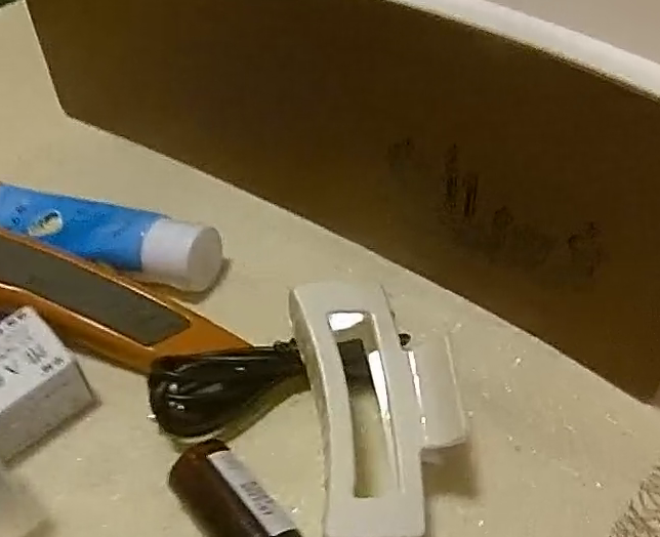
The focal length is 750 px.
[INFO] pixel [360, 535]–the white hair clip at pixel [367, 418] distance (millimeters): 38
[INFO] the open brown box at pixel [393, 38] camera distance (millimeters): 242
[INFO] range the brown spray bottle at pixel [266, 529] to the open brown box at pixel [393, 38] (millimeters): 159
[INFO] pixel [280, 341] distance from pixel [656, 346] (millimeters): 140
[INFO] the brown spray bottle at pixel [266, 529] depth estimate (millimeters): 215
